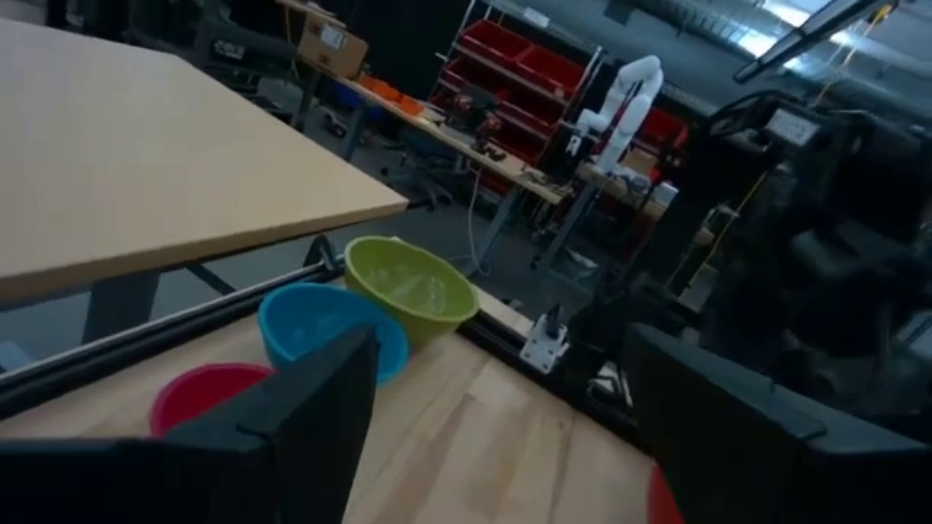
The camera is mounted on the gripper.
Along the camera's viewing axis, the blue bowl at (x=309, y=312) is 508 mm out.
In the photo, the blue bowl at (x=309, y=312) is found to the left of the gripper.
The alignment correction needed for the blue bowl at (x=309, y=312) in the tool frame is 184 mm left and 165 mm down.
